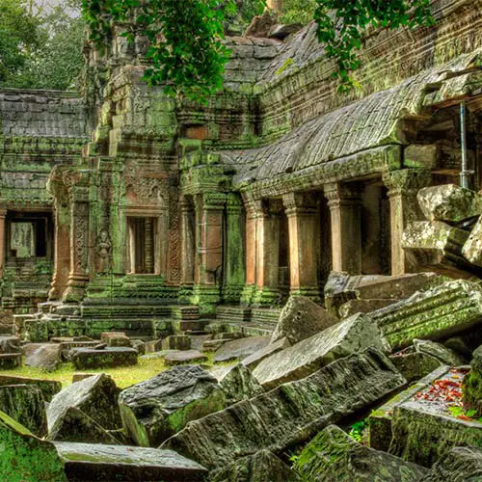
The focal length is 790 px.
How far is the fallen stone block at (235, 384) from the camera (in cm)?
515.2
